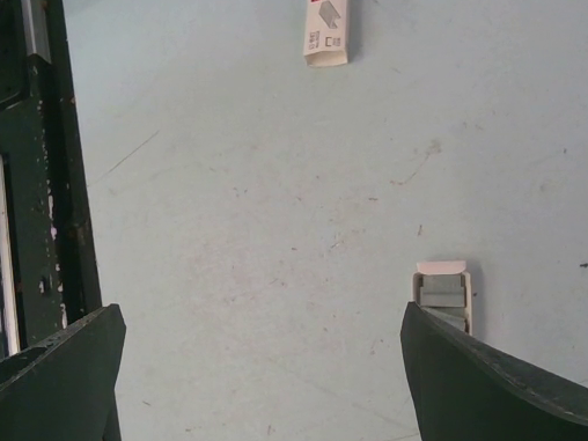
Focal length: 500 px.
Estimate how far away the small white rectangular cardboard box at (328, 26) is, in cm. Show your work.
Physical span ≈ 2.9 cm
Opposite edges: (306, 26), (347, 26)
Span in the image = 347 − 306 = 41 px
Depth = focal length × physical span ÷ span in the image = 500 × 2.9 ÷ 41 = 35.4 cm
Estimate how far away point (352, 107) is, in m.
0.351
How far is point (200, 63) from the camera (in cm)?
39.8
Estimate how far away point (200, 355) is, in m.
0.356
